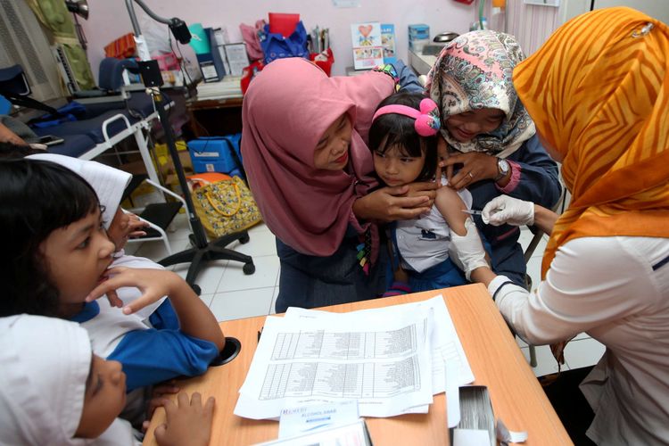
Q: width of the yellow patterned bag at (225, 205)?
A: Roughly 0.370 metres
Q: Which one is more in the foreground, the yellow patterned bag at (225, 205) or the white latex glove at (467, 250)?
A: The white latex glove
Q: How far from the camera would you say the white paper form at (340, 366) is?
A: Roughly 0.668 metres
